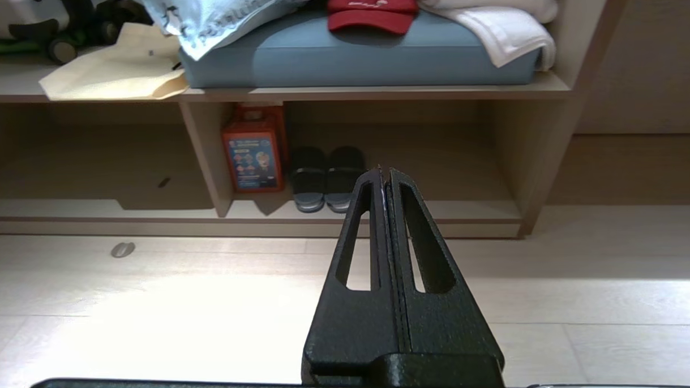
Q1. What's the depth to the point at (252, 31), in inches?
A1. Around 30 inches.

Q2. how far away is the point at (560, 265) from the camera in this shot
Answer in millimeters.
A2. Estimated at 922 millimeters.

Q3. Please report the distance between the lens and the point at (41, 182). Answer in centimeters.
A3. It's 114 centimeters away.

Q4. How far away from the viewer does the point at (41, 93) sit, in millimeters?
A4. Maybe 781 millimeters.

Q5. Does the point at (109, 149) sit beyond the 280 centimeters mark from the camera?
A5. No.

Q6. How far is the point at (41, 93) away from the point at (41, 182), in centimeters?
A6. 50 centimeters or so.

